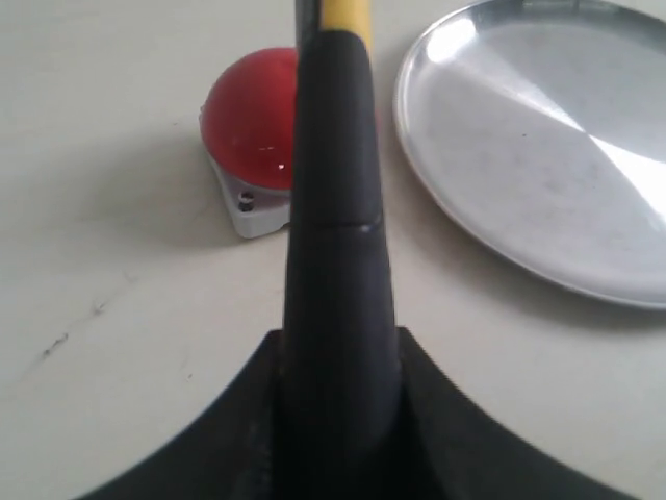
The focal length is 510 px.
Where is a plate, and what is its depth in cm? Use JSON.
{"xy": [541, 156], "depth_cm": 33.2}
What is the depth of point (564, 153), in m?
0.334
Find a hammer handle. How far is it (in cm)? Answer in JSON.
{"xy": [335, 240], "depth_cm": 9.0}
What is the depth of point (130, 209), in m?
0.301
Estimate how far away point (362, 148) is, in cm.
10.1
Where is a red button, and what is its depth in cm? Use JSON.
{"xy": [251, 129], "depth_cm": 25.6}
